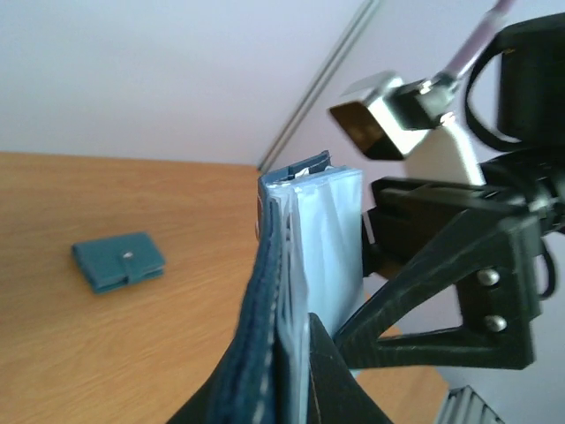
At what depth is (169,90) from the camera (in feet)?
2.06

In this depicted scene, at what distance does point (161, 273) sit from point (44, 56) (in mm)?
336

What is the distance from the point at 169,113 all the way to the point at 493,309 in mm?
648

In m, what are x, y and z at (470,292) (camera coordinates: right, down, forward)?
(0.078, 0.034, 0.140)

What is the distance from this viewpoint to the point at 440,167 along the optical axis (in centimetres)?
18.3

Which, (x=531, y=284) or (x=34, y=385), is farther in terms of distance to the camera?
(x=34, y=385)

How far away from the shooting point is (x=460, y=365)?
14.0cm

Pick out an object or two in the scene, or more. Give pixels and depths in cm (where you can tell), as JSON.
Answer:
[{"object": "holder", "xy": [278, 265]}, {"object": "teal snap wallet", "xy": [117, 262], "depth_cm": 45.5}]

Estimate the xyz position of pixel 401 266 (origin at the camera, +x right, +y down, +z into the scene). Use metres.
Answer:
(0.073, 0.034, 0.207)

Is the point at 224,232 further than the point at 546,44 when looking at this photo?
Yes

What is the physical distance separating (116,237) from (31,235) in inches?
3.91

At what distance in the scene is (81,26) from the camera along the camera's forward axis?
46.6cm

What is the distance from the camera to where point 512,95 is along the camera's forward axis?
0.19 meters

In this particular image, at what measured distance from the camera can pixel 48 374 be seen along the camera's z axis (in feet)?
1.11

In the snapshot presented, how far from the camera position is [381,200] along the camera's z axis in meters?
0.21

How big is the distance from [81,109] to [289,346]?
59.7 centimetres

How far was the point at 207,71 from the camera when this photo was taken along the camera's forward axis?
653 mm

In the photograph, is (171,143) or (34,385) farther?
(171,143)
